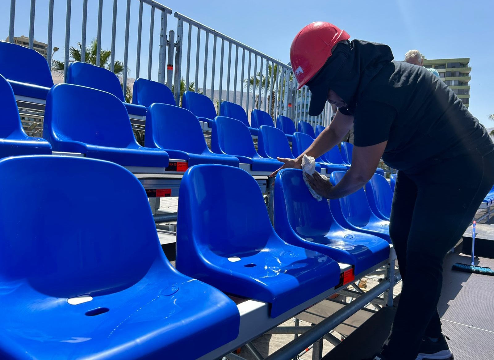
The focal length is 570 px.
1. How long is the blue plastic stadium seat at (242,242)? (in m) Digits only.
0.55
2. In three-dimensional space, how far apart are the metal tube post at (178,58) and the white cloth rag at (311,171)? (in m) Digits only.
2.85
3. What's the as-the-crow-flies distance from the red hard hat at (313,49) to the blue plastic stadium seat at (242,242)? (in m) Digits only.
0.70
